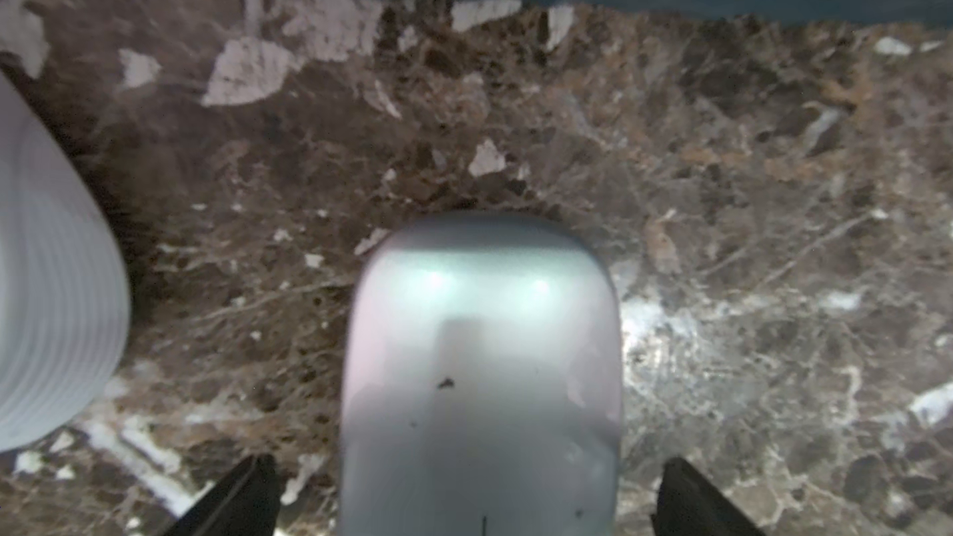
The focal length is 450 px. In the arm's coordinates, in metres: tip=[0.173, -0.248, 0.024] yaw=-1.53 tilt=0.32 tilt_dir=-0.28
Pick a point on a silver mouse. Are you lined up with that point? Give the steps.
Silver mouse: pixel (479, 429)
Going straight down, the gripper lands at: (463, 480)
Gap right in the image ≈ 0.002 m
Gap up in the image ≈ 0.018 m
Image right, in the arm's axes = (cos(yaw), sin(yaw)) = (cos(-1.53), sin(-1.53)) = (0.041, -0.999)
Image up, in the arm's axes = (-sin(yaw), cos(yaw)) = (0.999, 0.041)
Move = gap right · image right + gap up · image up = 0.002 · (0.041, -0.999) + 0.018 · (0.999, 0.041) = (0.018, -0.001) m
New position = tip + move = (0.173, -0.248) + (0.018, -0.001) = (0.191, -0.249) m
Distance to move = √(0.018² + (-0.001)²) = 0.018 m
Lined up (within 0.02 m)? 0.018 < 0.02, so yes
